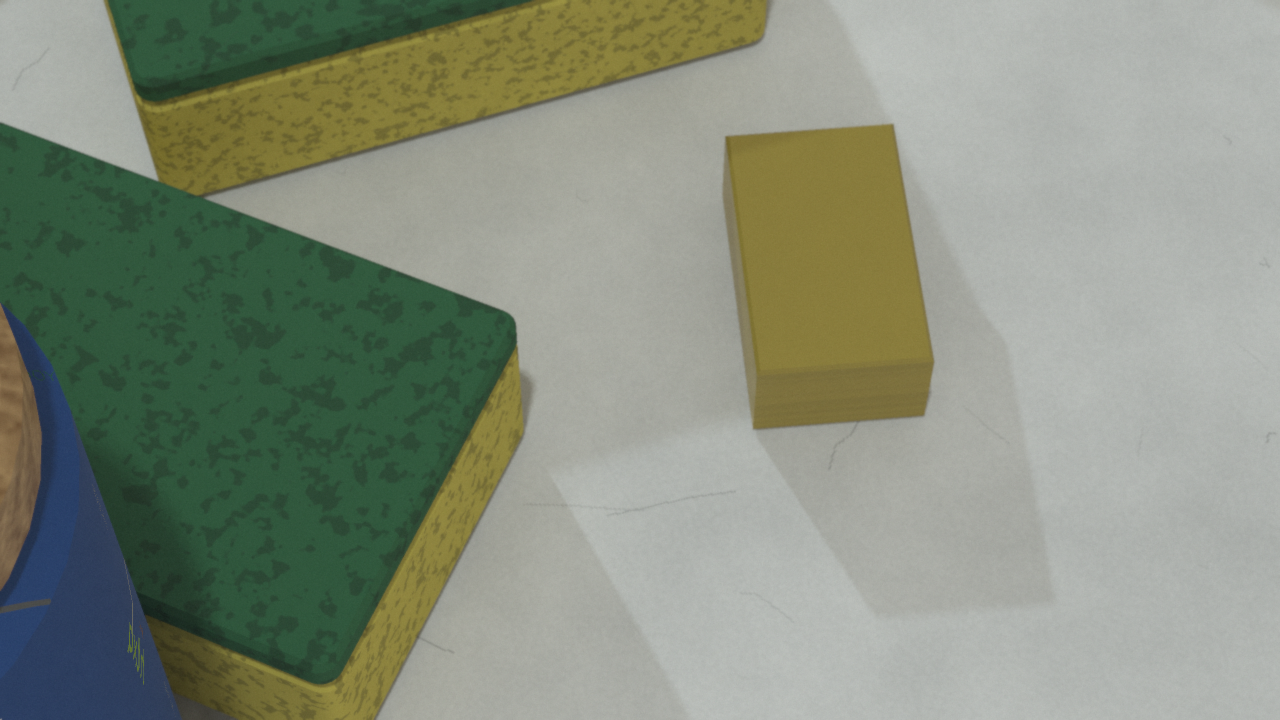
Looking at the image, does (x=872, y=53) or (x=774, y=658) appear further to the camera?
(x=872, y=53)

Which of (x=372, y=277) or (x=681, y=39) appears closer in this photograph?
(x=372, y=277)

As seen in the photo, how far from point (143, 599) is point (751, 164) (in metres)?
0.130

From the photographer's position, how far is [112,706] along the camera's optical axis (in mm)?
341

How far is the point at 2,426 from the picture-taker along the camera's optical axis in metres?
0.297

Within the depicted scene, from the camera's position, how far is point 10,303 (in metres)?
0.429

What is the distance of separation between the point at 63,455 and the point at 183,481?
0.097m

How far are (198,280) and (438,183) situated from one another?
6.6cm

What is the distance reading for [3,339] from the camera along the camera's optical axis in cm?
30.4

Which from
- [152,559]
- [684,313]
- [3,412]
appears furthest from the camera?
[684,313]

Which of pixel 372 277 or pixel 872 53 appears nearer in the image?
pixel 372 277

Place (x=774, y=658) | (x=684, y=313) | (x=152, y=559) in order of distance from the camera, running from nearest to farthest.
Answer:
(x=152, y=559) < (x=774, y=658) < (x=684, y=313)

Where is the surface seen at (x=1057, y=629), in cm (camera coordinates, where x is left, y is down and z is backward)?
(-6.8, 4.4, -44.0)

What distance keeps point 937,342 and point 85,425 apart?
0.146m

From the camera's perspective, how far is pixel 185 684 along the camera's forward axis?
426mm

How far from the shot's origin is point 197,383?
1.383ft

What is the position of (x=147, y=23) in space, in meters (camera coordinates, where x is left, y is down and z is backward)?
(0.083, -0.057, -0.457)

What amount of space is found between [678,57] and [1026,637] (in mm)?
127

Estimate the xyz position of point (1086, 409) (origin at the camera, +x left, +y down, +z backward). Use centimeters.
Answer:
(-7.6, 0.8, -46.1)

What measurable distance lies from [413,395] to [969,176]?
0.120 m

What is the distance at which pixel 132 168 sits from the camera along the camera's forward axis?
1.593 ft

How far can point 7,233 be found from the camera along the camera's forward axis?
436 mm

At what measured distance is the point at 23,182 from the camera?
17.36 inches
